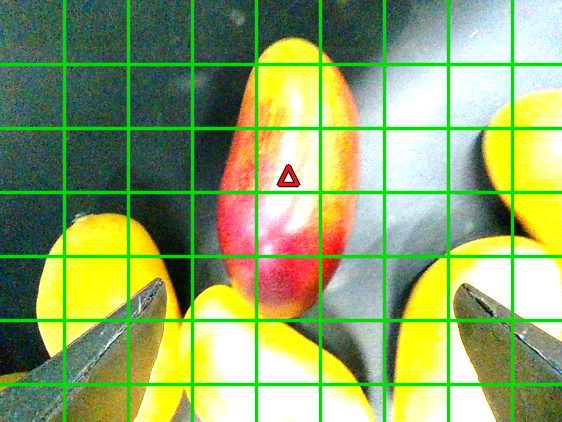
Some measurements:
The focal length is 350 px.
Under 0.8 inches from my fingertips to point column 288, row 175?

nope

